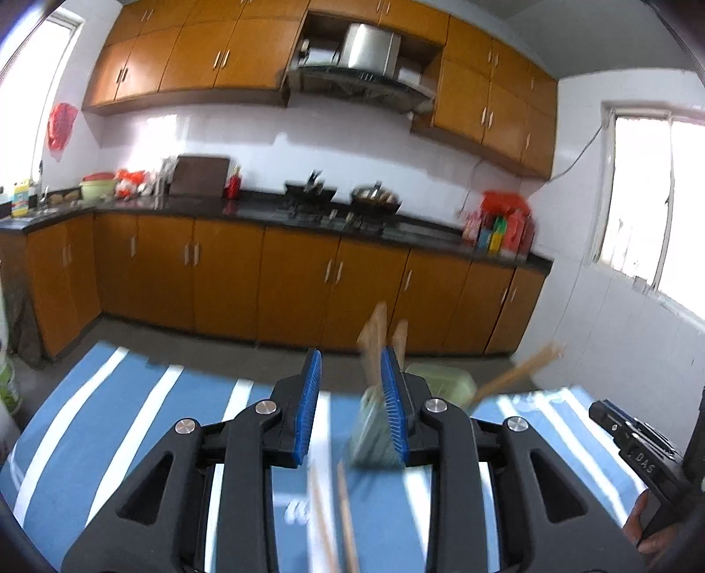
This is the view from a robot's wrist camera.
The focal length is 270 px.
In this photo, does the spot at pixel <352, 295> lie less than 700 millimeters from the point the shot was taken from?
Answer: no
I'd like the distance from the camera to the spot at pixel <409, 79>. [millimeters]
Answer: 1560 millimeters
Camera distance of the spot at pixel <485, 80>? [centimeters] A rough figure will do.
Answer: 128 centimeters
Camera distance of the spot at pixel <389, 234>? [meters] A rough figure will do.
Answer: 1.48 meters
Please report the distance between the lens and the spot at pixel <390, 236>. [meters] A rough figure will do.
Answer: 1.44 meters
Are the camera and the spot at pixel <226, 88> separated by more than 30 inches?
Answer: yes
